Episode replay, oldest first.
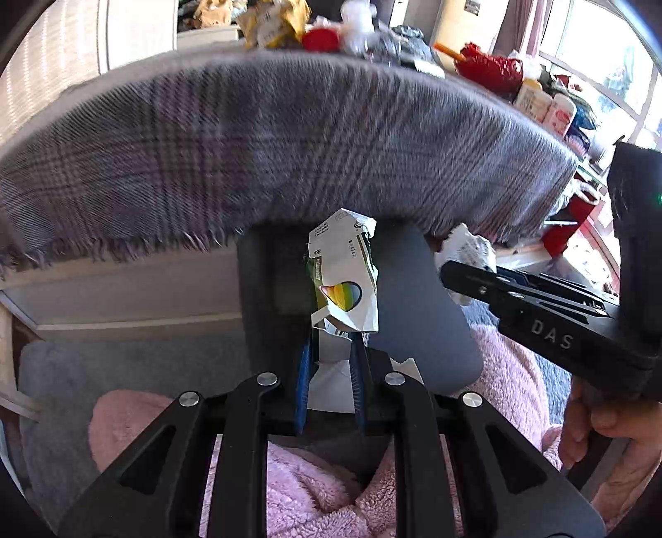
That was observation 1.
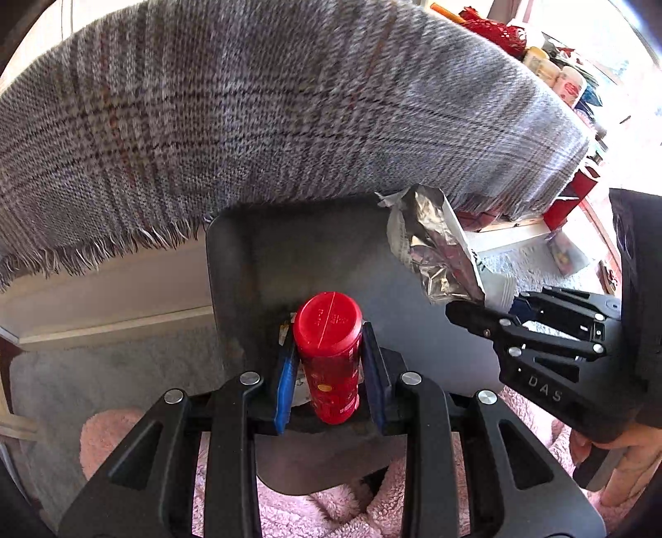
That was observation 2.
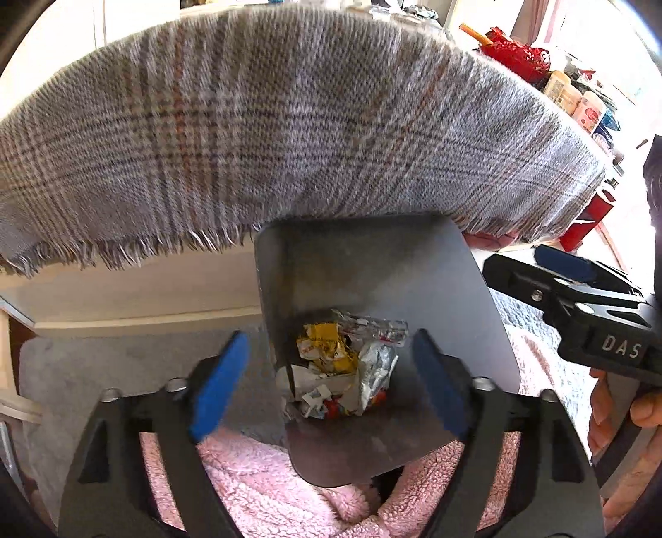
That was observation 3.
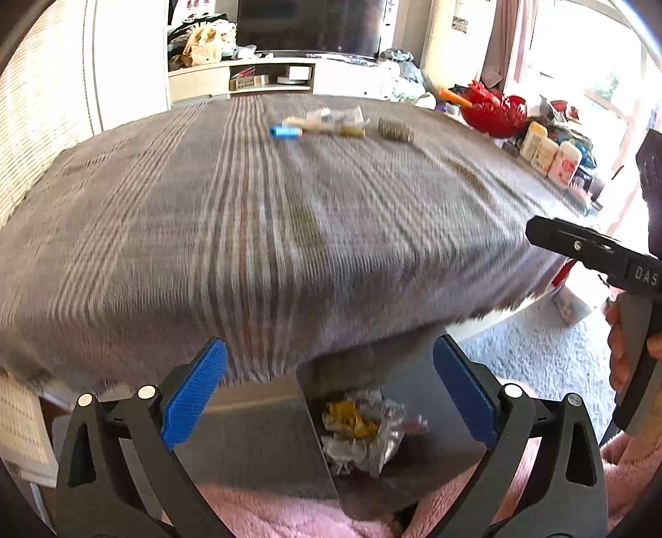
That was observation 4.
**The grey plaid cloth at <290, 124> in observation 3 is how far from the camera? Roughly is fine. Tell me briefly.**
I'd estimate 11 centimeters.

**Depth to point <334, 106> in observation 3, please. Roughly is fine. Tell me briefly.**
11 centimeters, roughly.

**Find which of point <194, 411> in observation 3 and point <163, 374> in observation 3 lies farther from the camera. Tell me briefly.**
Probably point <163, 374> in observation 3.

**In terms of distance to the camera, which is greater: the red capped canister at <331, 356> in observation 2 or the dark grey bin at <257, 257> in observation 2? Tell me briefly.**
It's the dark grey bin.

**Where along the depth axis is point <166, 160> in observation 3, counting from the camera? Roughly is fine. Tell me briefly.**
Looks like 10 centimeters.

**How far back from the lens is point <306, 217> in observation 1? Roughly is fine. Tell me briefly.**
Approximately 23 centimeters.

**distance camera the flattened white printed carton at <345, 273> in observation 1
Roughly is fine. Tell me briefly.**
13 centimeters.

